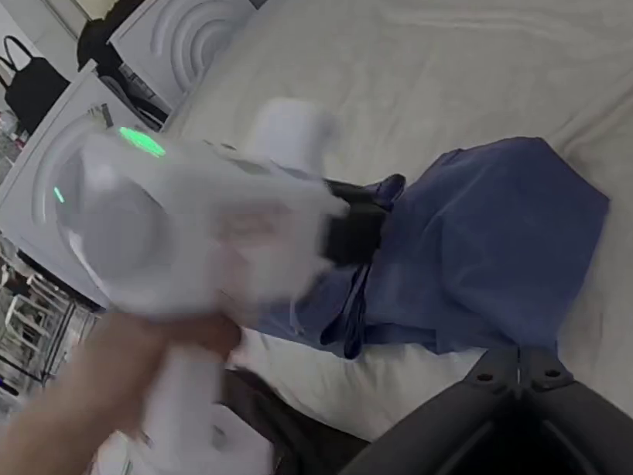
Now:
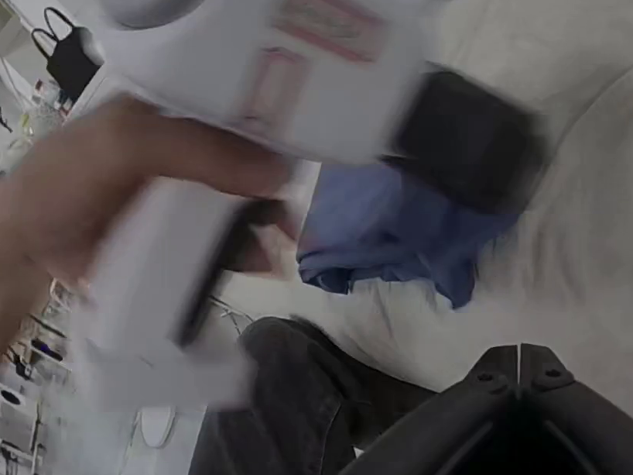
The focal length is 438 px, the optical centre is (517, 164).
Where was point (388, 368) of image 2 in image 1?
[327, 421]
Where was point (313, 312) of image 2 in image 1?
[256, 365]
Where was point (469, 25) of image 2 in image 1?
[405, 82]
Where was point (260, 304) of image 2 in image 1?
hidden
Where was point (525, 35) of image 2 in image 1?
[456, 96]
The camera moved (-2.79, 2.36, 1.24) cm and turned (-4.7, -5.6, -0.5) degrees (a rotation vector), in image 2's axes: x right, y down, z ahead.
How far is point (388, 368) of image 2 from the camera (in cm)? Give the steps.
Match in image 1: (327, 421)
Lens distortion: too large to triangulate
Depth ≈ 37.5 cm
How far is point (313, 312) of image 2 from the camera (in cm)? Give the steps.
Match in image 1: (256, 365)
Lens distortion: too large to triangulate
Depth ≈ 42.7 cm
